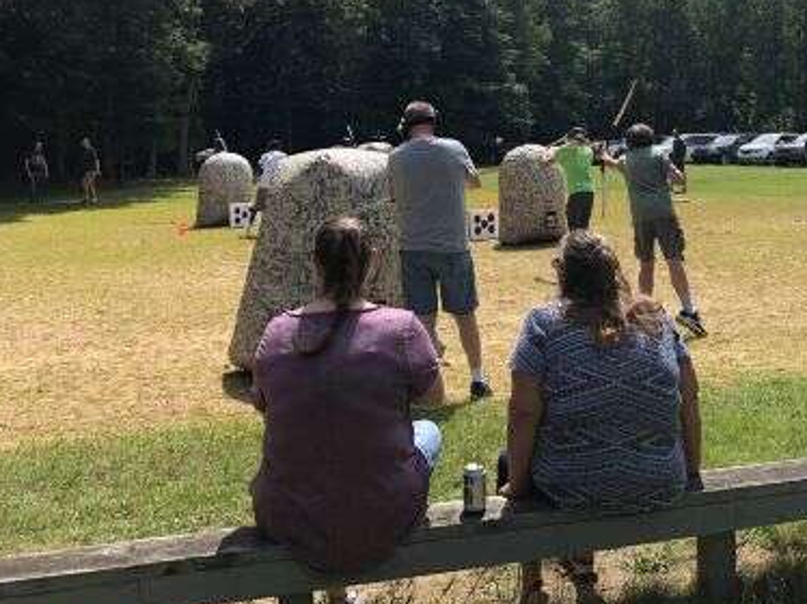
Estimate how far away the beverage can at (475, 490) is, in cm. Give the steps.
Edge pixels: (474, 461), (474, 517)
Actual span ≈ 19.0 cm
Apparent span = 517 - 461 = 56 px
Focal length ≈ 1170 px
Distance = focal length · actual span / apparent span = 1170 · 19.0 / 56 = 397.0 cm
